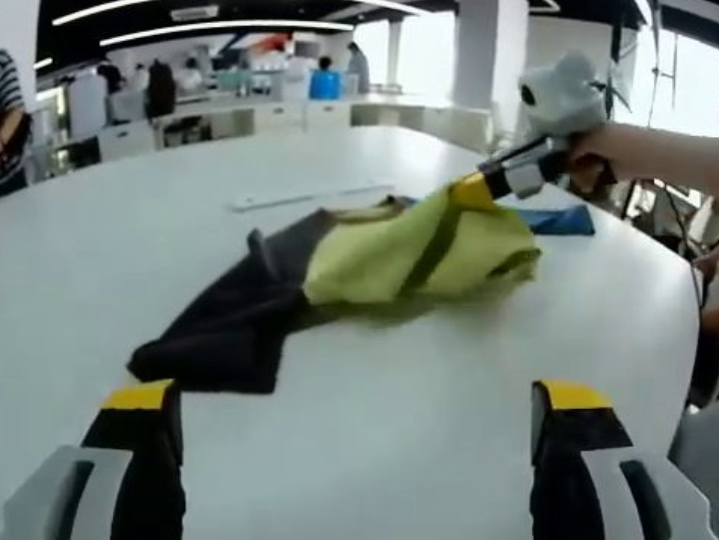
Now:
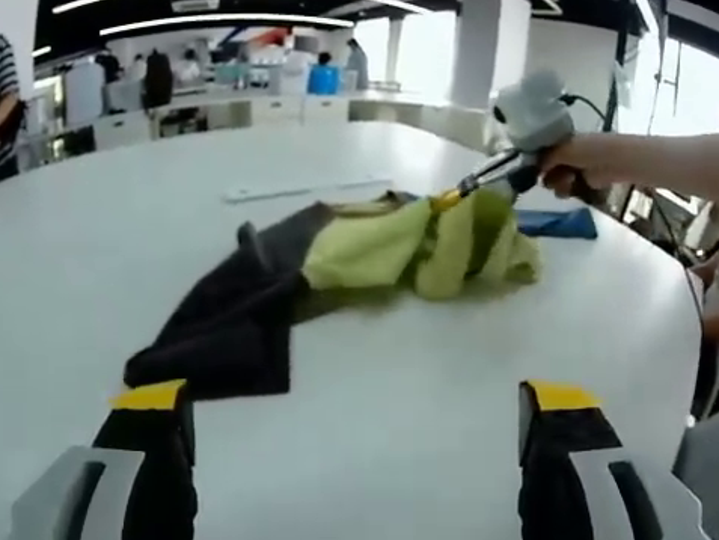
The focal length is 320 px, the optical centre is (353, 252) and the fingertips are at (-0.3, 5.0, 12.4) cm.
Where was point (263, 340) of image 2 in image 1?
[255, 344]
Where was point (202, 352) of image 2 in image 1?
[209, 347]
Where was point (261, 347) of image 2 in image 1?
[254, 351]
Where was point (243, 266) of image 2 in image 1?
[251, 272]
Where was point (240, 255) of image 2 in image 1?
[248, 261]
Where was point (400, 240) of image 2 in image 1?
[401, 244]
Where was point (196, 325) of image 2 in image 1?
[202, 323]
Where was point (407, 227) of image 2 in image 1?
[408, 230]
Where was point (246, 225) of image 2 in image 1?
[254, 232]
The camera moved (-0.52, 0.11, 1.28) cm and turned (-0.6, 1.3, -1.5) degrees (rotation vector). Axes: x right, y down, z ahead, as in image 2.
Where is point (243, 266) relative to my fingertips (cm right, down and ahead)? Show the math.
In image 1: (251, 272)
Lens distortion: small
With the camera's turn undone = (251, 272) rotated by (0.6, -1.3, 1.5) degrees = (243, 266)
Shift in x = 243 - 243 = 0 px, too small to triangulate
Depth by eye ≈ 27.4 cm
Right of the camera ≈ -9.8 cm
Down from the camera ≈ 1.2 cm
Offset = (right, down, depth) - fingertips = (-9.8, 1.2, 27.4) - (-0.3, 5.0, 12.4) = (-9.5, -3.8, 15.0) cm
Between the fingers? no
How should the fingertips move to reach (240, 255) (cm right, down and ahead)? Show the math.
In image 1: (248, 261)
Lens distortion: small
With the camera's turn undone = (248, 261) rotated by (0.6, -1.3, 1.5) degrees = (240, 255)
Shift in x = 240 - 240 = 0 px, too small to triangulate
Depth by eye ≈ 28.3 cm
Right of the camera ≈ -10.5 cm
Down from the camera ≈ 0.3 cm
Offset = (right, down, depth) - fingertips = (-10.5, 0.3, 28.3) - (-0.3, 5.0, 12.4) = (-10.2, -4.7, 15.9) cm
Between the fingers? no
